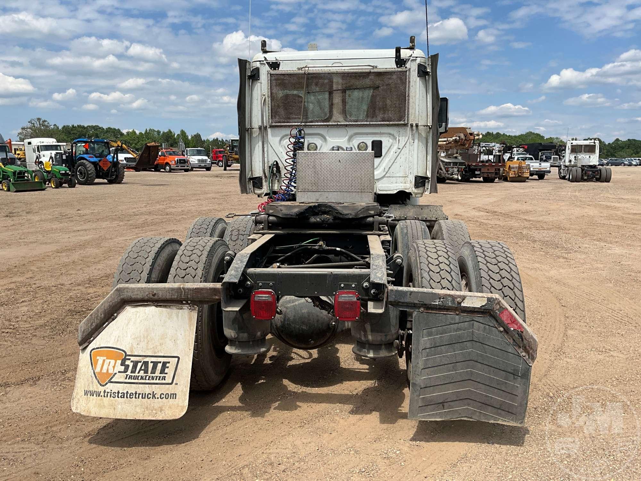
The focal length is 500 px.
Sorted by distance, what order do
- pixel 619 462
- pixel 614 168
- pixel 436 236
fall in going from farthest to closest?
pixel 614 168
pixel 436 236
pixel 619 462

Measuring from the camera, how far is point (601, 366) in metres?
4.50

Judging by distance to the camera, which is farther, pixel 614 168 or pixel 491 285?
pixel 614 168

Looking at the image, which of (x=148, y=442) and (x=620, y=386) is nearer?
(x=148, y=442)

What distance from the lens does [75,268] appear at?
841 centimetres

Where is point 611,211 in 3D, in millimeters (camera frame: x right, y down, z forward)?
(9482, -947, 16438)

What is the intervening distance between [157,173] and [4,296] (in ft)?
108

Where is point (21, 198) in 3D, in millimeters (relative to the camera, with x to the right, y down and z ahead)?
(-11494, -1610, 19391)

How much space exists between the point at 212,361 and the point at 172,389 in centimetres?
60

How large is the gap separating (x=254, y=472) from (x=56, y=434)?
1.43 metres

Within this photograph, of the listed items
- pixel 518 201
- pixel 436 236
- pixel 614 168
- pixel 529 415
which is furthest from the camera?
pixel 614 168

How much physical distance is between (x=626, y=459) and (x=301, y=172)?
11.5ft

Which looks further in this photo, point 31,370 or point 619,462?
point 31,370

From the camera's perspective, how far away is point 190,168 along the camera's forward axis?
4203 centimetres

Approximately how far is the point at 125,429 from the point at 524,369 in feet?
8.59

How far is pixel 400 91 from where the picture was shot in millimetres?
5734

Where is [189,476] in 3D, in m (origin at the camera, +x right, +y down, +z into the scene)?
(-0.75, 1.34, 2.87)

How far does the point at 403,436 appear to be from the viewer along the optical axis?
3.26 meters

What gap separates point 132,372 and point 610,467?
9.55ft

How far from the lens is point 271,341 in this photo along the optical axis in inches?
200

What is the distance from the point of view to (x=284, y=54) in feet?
19.3

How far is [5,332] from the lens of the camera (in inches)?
210

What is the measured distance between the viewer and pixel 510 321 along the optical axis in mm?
2961
